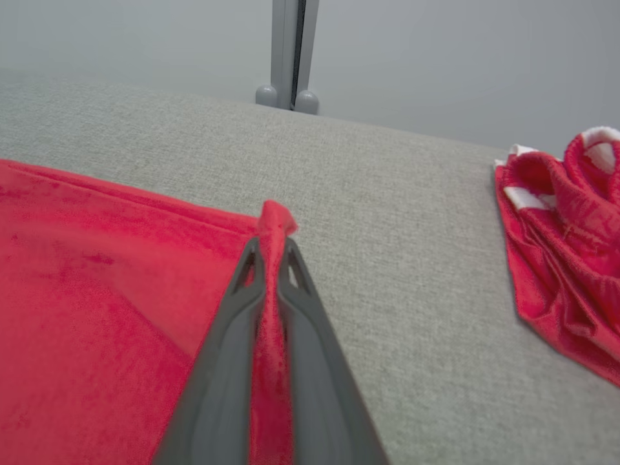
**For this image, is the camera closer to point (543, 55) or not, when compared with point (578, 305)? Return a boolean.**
False

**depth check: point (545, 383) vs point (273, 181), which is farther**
Point (273, 181)

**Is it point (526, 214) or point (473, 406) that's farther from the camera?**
Point (526, 214)

